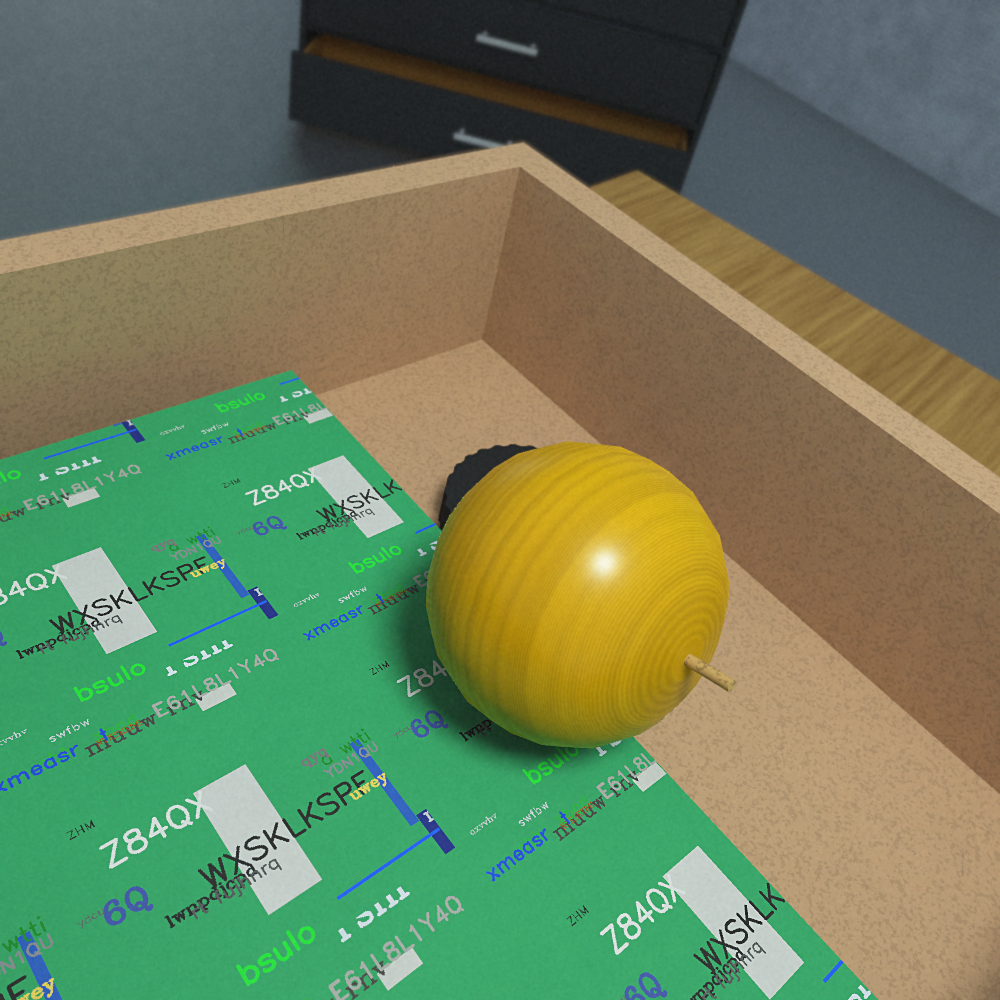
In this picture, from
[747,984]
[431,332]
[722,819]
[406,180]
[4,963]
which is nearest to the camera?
[4,963]

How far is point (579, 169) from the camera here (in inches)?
69.90

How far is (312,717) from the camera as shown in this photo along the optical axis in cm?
20.2

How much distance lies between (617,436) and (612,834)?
0.163 meters

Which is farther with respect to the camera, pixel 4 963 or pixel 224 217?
pixel 224 217

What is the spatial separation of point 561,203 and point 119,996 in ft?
0.823

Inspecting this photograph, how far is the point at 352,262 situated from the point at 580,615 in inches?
6.76

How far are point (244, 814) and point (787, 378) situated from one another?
18.3 cm

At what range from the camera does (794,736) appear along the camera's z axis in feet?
0.864

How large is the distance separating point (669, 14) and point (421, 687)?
68.54 inches

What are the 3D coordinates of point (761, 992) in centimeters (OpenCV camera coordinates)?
(5.0, 9.4, 18.0)

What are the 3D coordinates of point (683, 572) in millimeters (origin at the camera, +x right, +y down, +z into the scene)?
(34, 13, 174)

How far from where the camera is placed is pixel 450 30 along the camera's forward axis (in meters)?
1.738

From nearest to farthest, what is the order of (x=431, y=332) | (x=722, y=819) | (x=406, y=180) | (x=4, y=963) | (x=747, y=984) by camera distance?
1. (x=4, y=963)
2. (x=747, y=984)
3. (x=722, y=819)
4. (x=406, y=180)
5. (x=431, y=332)

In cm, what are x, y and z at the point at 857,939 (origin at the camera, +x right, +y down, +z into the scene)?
(8.6, 10.5, 22.5)

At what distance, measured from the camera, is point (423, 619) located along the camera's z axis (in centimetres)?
22.6

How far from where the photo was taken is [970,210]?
2169mm

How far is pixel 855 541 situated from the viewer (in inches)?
10.61

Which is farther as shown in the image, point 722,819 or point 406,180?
point 406,180

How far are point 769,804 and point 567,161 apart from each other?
1683 millimetres

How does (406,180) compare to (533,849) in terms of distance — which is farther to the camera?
(406,180)

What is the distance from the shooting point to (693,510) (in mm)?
183

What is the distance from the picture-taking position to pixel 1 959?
15.9 cm
